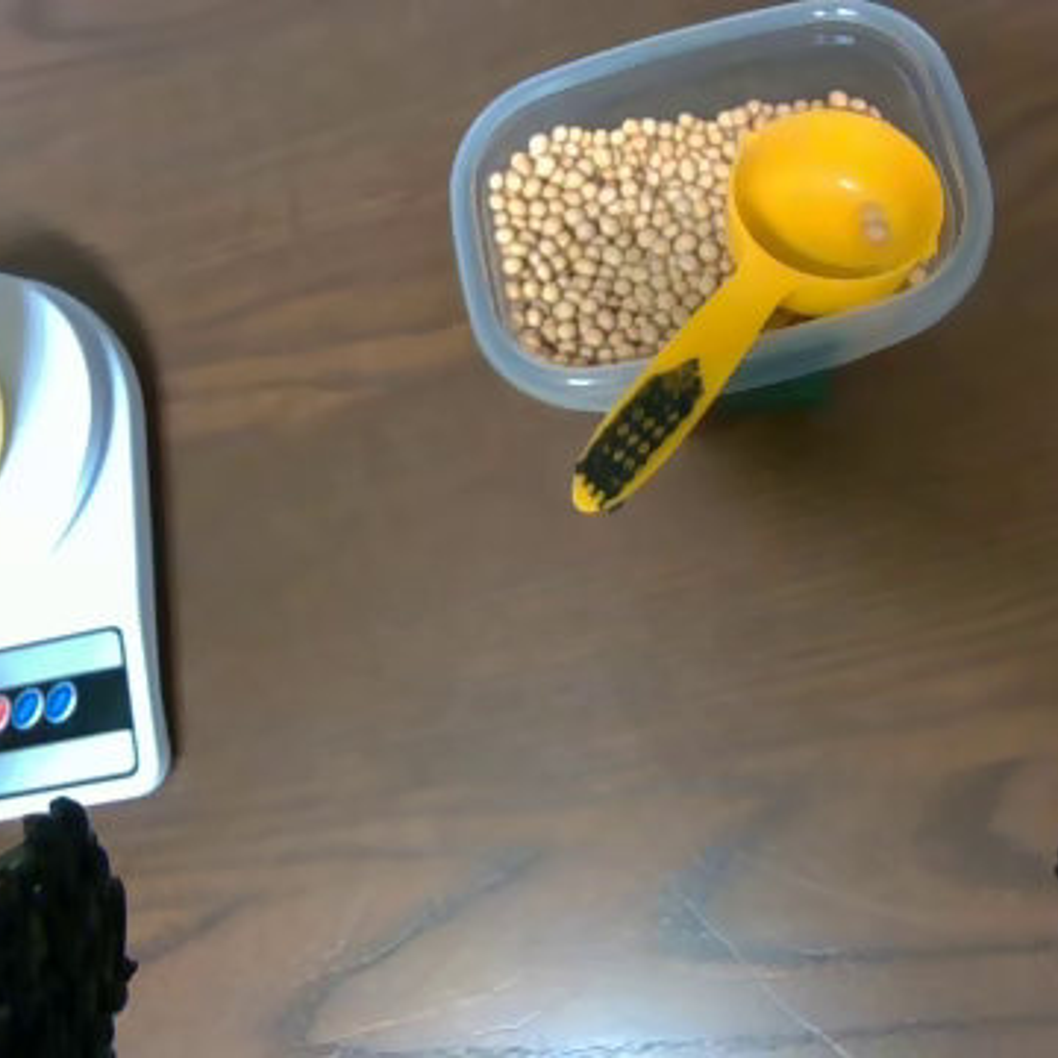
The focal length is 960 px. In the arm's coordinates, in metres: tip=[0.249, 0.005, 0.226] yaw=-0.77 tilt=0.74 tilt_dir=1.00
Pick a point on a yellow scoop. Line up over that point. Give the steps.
Yellow scoop: pixel (836, 189)
Going straight down, the gripper lands at: (685, 828)
Offset right in the image ≈ 0.058 m
Offset up in the image ≈ 0.194 m
Image right, in the arm's axes = (cos(yaw), sin(yaw)) = (cos(-0.77), sin(-0.77)) = (0.718, -0.696)
Image up, in the arm's axes = (-sin(yaw), cos(yaw)) = (0.696, 0.718)
Move = offset right × image right + offset up × image up = 0.058 × (0.718, -0.696) + 0.194 × (0.696, 0.718) = (0.177, 0.099) m
Target = tip + move = (0.249, 0.005) + (0.177, 0.099) = (0.426, 0.104) m
Length of the move = √(0.177² + 0.099²) = 0.203 m
Lined up before the move (within 0.02 m)? 0.203 ≥ 0.02, so no
